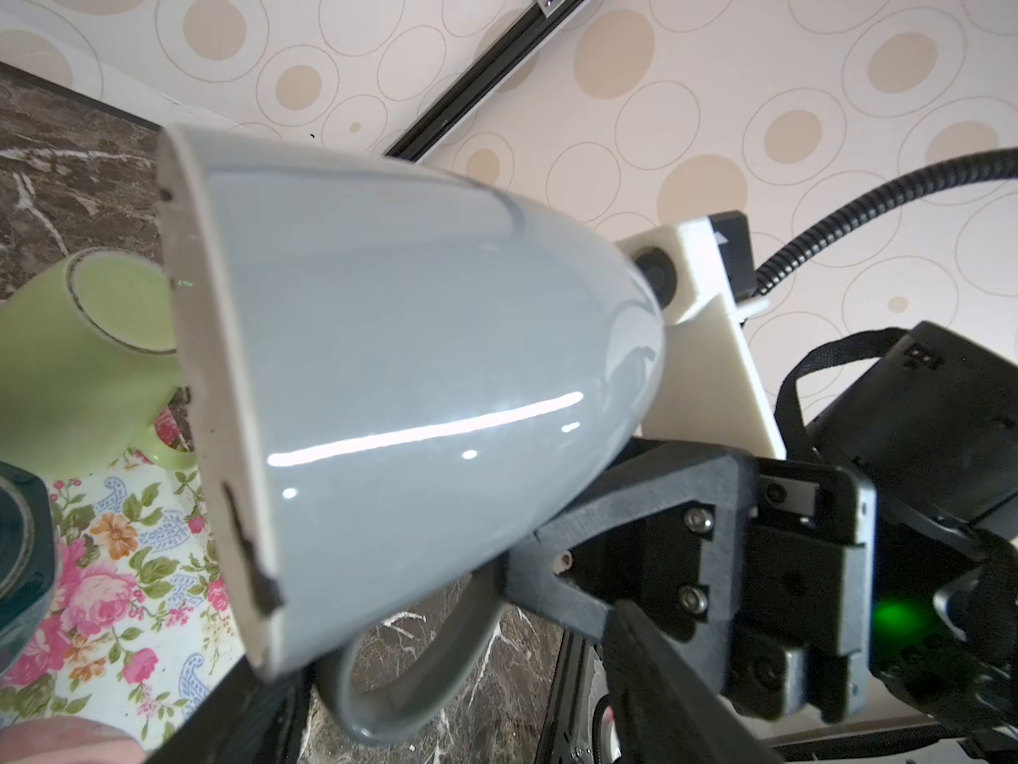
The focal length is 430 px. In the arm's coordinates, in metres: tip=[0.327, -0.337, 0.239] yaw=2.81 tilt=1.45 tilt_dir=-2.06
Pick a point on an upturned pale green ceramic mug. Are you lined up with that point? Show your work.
Upturned pale green ceramic mug: at (63, 363)
Spot straight below the gripper: below the picture
Gap right in the picture ≈ -0.095 m
Gap up in the picture ≈ 0.111 m
Picture right, in the arm's axes = (cos(yaw), sin(yaw)) = (cos(2.81), sin(2.81)) = (-0.946, 0.326)
Picture up, in the arm's axes = (-sin(yaw), cos(yaw)) = (-0.326, -0.946)
Move = gap right × picture right + gap up × picture up = -0.095 × (-0.946, 0.326) + 0.111 × (-0.326, -0.946) = (0.054, -0.136) m
New position = tip + move = (0.327, -0.337) + (0.054, -0.136) = (0.381, -0.473) m
Length of the move = √(0.054² + (-0.136)²) = 0.146 m
Lined up (within 0.02 m)? 0.146 ≥ 0.02, so no
